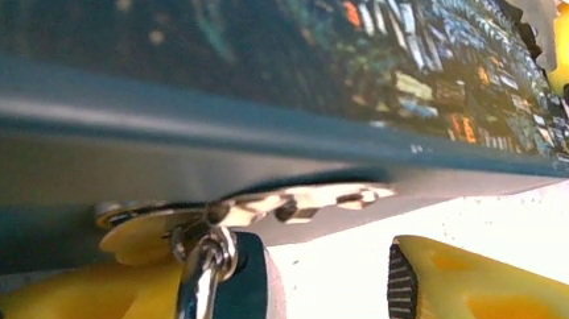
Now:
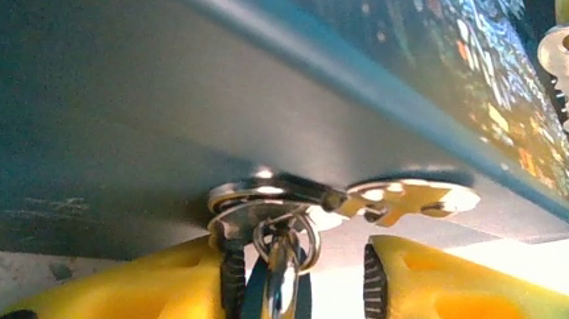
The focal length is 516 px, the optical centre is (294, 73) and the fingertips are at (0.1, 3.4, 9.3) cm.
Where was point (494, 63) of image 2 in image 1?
[419, 16]
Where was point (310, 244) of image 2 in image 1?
[225, 249]
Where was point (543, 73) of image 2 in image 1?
[507, 7]
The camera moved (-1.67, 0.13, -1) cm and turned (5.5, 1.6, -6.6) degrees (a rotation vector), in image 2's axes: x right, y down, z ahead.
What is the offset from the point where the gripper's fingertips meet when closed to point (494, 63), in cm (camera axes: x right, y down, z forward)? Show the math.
Match in image 1: (419, 16)
Lens distortion: small
Without the rotation = (419, 16) rotated by (-5.5, -1.6, 6.6) degrees = (406, 80)
Shift in x = 406 - 494 = -88 px
Pixels from centre = 406 - 294 = 112 px
Depth = (focal length · move right - pixels from centre · move ahead) / shift = (516 · (-1.67) - 112 · (-1)) / (-88) = (-861.72 - (-112)) / (-88) = -749.72 / (-88) = 8.5 cm
Right of the camera = (x - centre x) · depth / focal length = (494 - 294) · 8.5 / 516 = 3.3 cm
Down from the camera = (y - centre y) · depth / focal length = (63 - 73) · 8.5 / 516 = -0.2 cm
Offset = (right, down, depth) - fingertips = (3.3, -0.2, 8.5) - (0.1, 3.4, 9.3) = (3.2, -3.6, -0.8) cm
Between the fingers? no
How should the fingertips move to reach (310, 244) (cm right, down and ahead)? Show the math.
Match in image 1: (225, 249)
Lens distortion: small
Without the rotation = (225, 249) rotated by (-5.5, -1.6, 6.6) degrees = (184, 297)
Shift in x = 184 - 310 = -126 px
Pixels from centre = 184 - 294 = -110 px
Depth = (focal length · move right - pixels from centre · move ahead) / shift = (516 · (-1.67) - (-110) · (-1)) / (-126) = (-861.72 - 110) / (-126) = -971.72 / (-126) = 7.7 cm
Right of the camera = (x - centre x) · depth / focal length = (310 - 294) · 7.7 / 516 = 0.2 cm
Down from the camera = (y - centre y) · depth / focal length = (244 - 73) · 7.7 / 516 = 2.6 cm
Offset = (right, down, depth) - fingertips = (0.2, 2.6, 7.7) - (0.1, 3.4, 9.3) = (0.1, -0.8, -1.6) cm
Between the fingers? maybe
